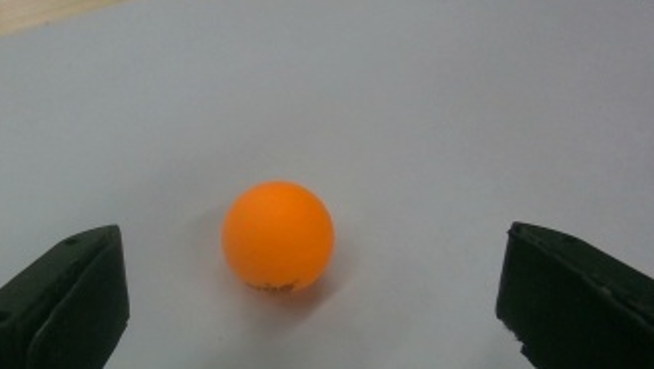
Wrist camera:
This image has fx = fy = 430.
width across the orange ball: 0.038 m
